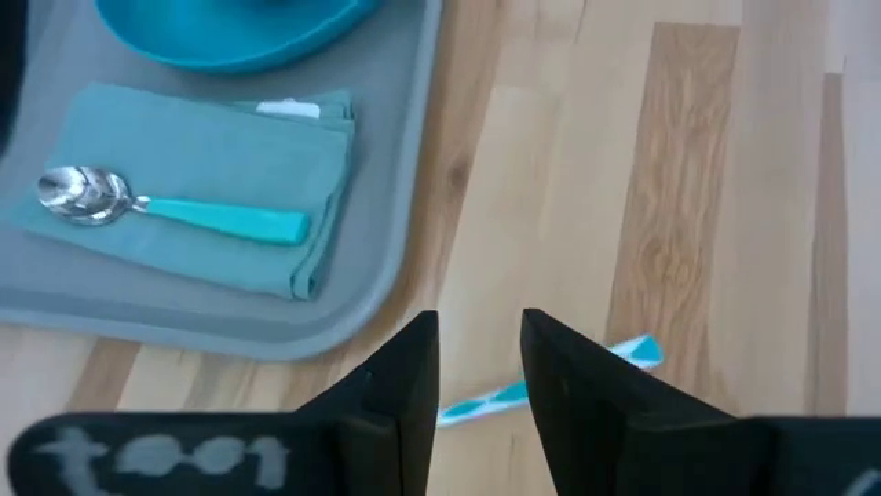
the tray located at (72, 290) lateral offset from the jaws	Left: 248 millimeters
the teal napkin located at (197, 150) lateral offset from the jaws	Left: 172 millimeters
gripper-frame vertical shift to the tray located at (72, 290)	Down: 63 millimeters
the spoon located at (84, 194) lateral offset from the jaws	Left: 238 millimeters
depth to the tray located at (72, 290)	282 millimeters
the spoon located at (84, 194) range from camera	279 millimeters
